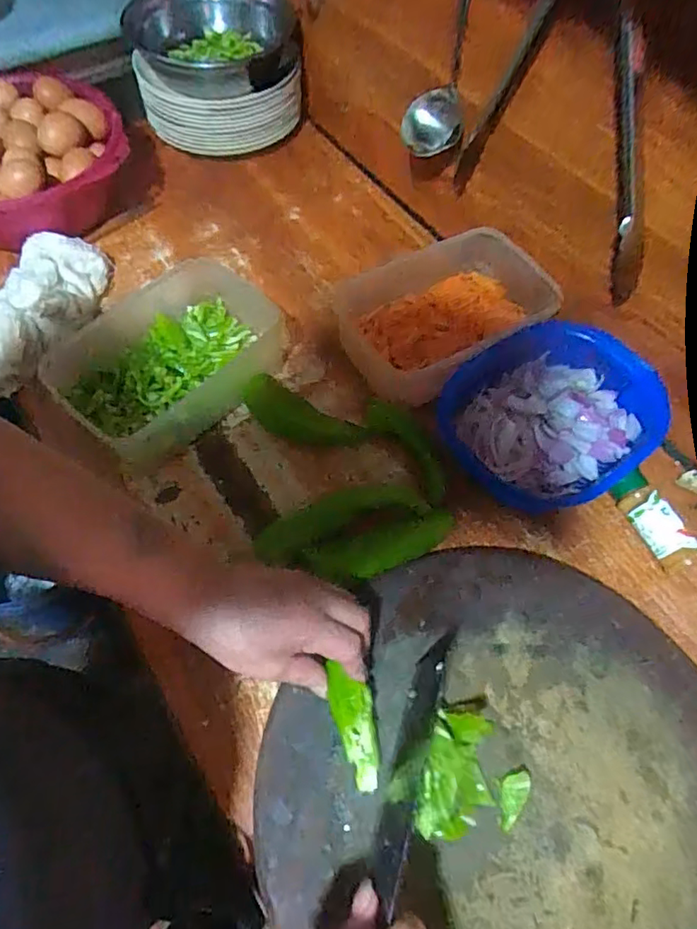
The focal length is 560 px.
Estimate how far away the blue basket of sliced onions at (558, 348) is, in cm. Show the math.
Edges: (473, 478), (631, 349)
Real size: about 20.6 cm
Apparent size = sqrt((631 - 473)^2 + (478 - 349)^2) = 204 px
Depth = focal length * real size / apparent size = 560 * 20.6 / 204 = 56.5 cm
